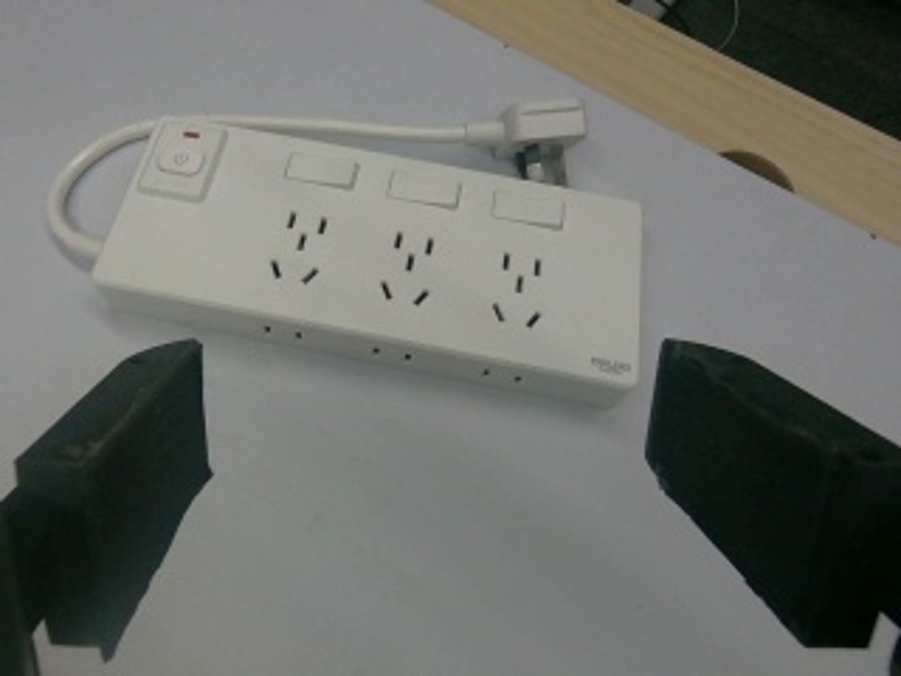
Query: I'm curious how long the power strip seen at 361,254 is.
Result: 20.9 cm.
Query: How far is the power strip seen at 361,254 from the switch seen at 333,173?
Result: 4.0 cm.
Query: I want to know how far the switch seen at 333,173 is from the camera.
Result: 25.7 cm.
